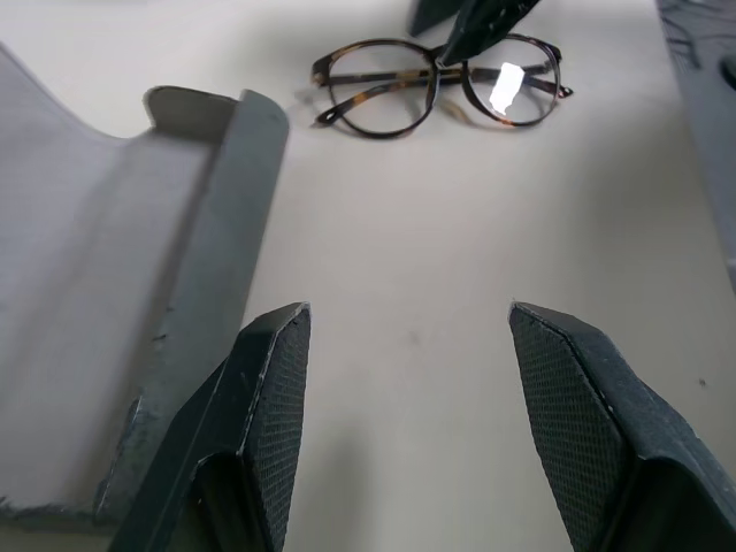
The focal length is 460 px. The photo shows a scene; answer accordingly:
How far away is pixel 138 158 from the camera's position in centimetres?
19.4

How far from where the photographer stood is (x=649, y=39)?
10.84 inches

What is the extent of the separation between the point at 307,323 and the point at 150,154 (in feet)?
0.423

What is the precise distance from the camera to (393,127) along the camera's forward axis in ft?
0.706

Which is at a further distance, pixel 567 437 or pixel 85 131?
pixel 85 131

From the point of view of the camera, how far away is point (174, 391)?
10.9 centimetres

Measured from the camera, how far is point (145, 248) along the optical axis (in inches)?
6.65

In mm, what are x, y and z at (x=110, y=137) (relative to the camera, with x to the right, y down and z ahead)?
(-114, -62, 200)

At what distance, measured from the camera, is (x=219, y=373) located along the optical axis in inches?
2.78

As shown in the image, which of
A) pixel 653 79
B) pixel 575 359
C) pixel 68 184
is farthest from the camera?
pixel 653 79

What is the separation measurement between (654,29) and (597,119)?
0.369 feet

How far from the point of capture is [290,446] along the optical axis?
3.14 inches

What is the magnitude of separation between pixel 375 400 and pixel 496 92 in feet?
0.577

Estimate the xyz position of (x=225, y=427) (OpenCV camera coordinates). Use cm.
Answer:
(-1.9, 2.0, 6.1)

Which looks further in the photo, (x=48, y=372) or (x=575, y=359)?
(x=48, y=372)

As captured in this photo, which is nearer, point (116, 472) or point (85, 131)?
point (116, 472)

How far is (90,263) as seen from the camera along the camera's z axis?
16.4cm

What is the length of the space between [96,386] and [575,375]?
0.136m

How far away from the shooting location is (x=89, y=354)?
14.5 cm

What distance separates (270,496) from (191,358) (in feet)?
0.194

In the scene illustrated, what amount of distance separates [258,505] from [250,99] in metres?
0.150

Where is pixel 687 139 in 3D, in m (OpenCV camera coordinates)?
(0.159, -0.069, 0.225)

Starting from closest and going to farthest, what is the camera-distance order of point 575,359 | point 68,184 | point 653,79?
1. point 575,359
2. point 68,184
3. point 653,79
